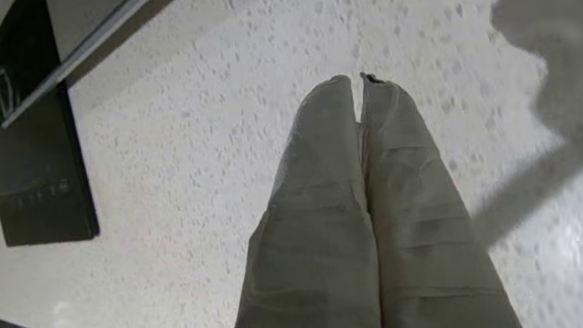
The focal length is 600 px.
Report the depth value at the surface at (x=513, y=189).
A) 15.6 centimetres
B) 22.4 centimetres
A
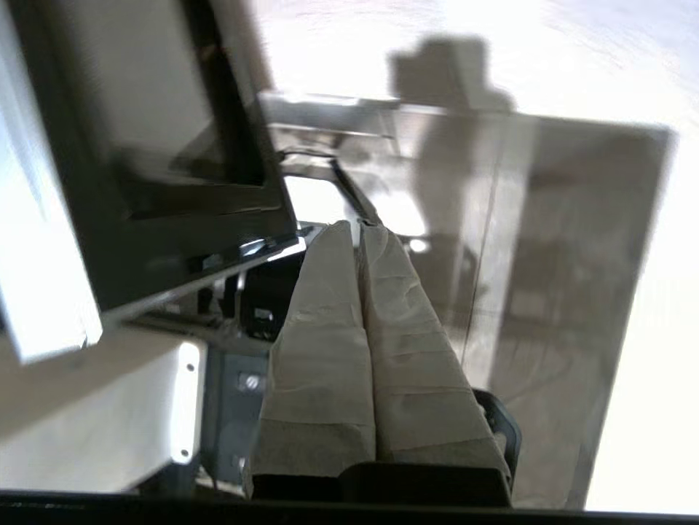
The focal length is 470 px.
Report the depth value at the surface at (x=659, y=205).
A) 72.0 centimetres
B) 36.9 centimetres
B
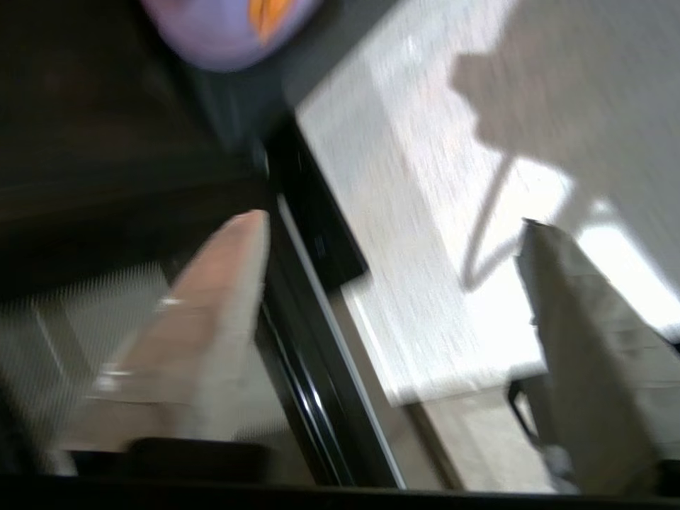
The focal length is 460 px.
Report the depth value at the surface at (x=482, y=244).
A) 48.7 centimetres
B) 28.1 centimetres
B
